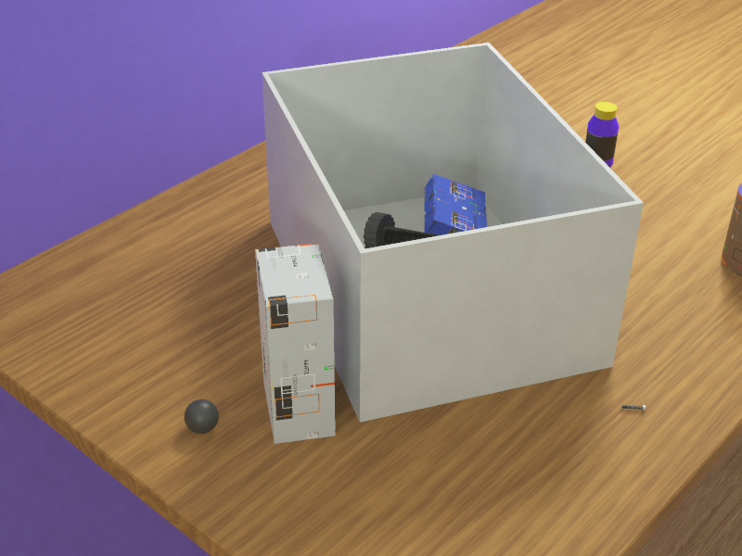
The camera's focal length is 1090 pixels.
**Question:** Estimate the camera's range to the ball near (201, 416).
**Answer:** Around 1.12 meters

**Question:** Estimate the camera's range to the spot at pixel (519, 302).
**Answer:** Around 1.13 meters

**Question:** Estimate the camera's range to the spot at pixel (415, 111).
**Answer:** Around 1.43 meters

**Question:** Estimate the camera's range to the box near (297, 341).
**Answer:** Around 1.06 meters

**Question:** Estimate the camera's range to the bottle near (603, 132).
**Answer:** Around 1.55 meters

